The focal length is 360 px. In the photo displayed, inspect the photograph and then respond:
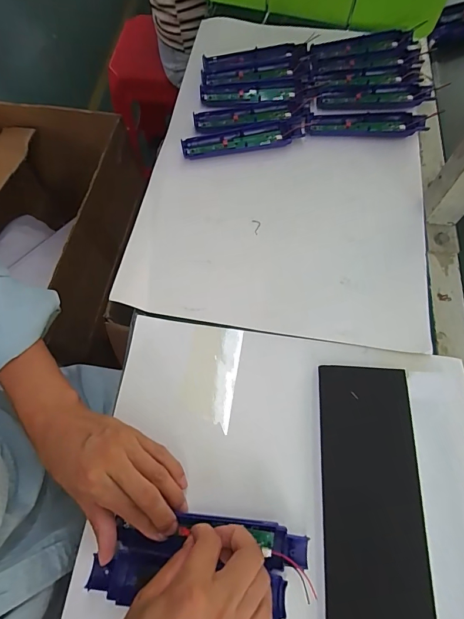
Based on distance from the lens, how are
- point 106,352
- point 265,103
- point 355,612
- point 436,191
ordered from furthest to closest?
point 106,352 > point 265,103 > point 436,191 > point 355,612

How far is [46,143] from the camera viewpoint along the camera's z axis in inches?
39.36

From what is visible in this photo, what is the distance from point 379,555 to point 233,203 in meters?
0.47

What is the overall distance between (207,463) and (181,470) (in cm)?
2.9

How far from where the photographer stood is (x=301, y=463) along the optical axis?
35.3cm

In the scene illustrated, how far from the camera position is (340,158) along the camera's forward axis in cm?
50.7

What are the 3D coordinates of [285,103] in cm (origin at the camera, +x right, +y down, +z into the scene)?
(8.0, -30.9, 53.6)

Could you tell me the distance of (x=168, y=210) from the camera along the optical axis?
46.9 cm

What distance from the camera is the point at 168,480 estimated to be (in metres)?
0.33

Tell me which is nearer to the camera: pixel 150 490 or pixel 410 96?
pixel 150 490

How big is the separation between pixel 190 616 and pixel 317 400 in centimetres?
21.5

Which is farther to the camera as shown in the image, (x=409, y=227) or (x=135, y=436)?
(x=409, y=227)

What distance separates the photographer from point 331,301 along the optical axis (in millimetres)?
427

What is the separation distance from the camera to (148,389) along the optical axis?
38.6 centimetres

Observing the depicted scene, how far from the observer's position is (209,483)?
0.35m

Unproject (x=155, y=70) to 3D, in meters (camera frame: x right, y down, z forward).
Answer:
(-0.214, -0.667, 0.999)

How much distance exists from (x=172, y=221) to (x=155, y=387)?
0.21m

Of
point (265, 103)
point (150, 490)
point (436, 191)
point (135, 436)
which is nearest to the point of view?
point (150, 490)

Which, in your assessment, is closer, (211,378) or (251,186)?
(211,378)

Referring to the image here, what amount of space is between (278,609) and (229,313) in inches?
10.89

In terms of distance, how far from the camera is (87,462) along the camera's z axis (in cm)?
29.9

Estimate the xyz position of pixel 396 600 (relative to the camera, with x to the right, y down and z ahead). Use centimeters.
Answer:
(17.6, 31.0, 38.2)

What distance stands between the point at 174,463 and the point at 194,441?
32 mm
